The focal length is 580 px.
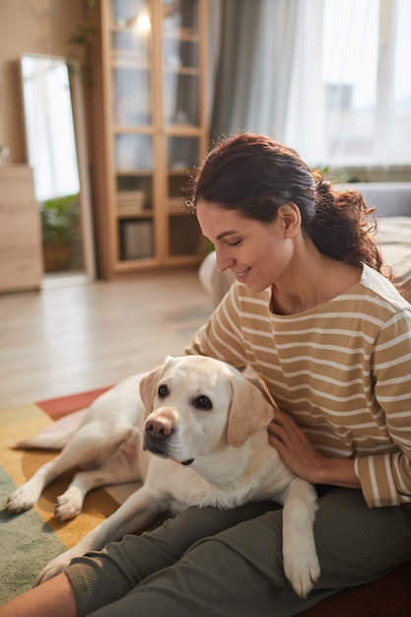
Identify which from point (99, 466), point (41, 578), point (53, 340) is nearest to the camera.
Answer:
point (41, 578)

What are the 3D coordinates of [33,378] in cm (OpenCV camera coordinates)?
(-81, 33, 270)

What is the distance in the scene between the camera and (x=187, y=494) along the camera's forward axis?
135 cm

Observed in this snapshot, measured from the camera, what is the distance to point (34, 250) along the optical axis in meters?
4.63

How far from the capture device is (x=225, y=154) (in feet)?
4.04

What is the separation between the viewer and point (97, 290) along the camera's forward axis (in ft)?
15.6

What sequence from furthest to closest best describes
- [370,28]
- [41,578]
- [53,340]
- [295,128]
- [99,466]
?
[295,128] → [370,28] → [53,340] → [99,466] → [41,578]

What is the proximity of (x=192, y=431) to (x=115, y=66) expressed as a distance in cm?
434

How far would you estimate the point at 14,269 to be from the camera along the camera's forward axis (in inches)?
180

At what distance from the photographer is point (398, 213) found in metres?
2.72

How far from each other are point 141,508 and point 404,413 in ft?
2.19

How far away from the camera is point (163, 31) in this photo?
4.92m

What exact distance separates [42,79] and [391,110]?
2794 millimetres

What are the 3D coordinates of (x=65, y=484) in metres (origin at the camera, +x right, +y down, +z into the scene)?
(-0.42, 0.53, 1.74)

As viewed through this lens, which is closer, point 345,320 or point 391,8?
point 345,320

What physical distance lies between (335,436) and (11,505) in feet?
2.96

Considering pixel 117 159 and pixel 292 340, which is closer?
pixel 292 340

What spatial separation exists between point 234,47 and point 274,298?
4.18 metres

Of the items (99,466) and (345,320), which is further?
(99,466)

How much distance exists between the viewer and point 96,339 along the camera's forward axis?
332 cm

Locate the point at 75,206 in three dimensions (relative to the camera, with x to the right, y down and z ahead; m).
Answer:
(-1.15, -0.90, 5.12)

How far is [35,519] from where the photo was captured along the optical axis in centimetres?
156

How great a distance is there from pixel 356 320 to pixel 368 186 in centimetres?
178
